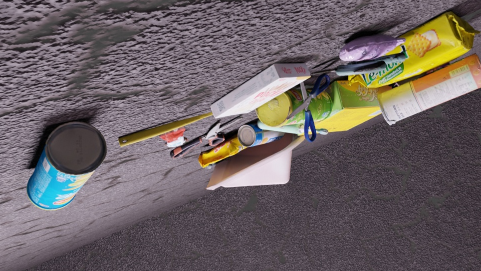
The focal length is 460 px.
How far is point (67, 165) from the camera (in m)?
0.601
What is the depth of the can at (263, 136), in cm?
112.0
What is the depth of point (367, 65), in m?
0.764
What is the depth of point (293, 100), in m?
0.868
